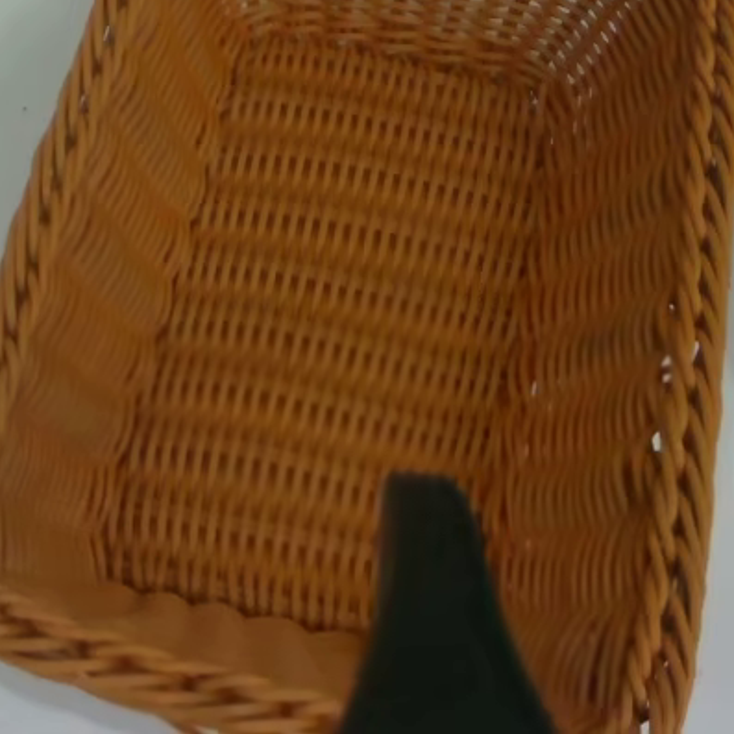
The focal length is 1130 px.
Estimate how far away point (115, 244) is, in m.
0.418
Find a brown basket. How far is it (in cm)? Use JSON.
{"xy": [367, 294], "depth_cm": 45.7}
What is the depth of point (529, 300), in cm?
45.5
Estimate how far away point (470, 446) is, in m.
0.439
